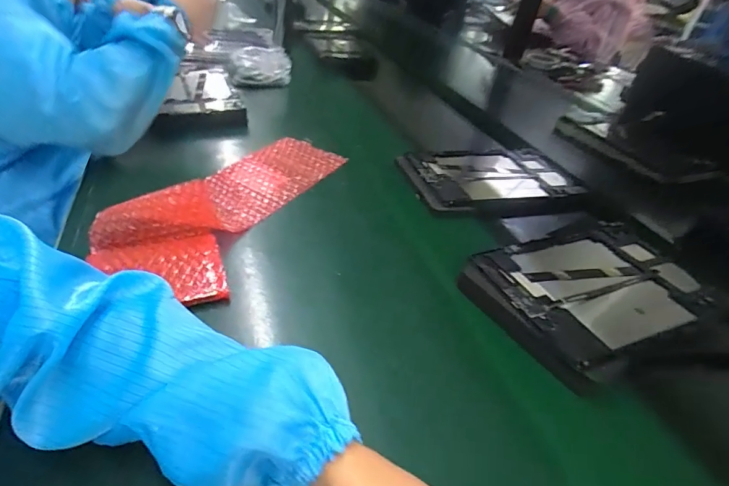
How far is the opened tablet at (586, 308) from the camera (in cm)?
42.1
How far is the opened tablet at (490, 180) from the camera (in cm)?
61.4
